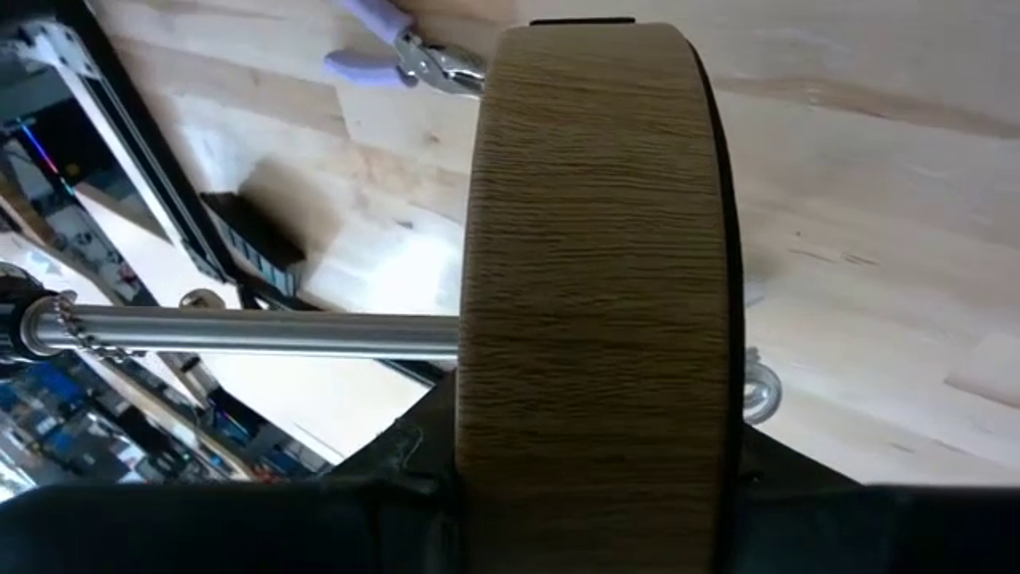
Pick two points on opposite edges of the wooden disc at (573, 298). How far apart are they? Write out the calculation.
Physical span ≈ 3.9 cm
Edges: (462, 298), (741, 298)
Apparent span = 741 - 462 = 279 px
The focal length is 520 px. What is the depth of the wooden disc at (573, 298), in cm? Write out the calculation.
Distance = focal length × physical span / apparent span = 520 × 3.9 / 279 = 7.3 cm
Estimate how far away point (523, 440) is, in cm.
6.9
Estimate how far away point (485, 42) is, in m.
0.289
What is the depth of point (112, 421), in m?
3.857
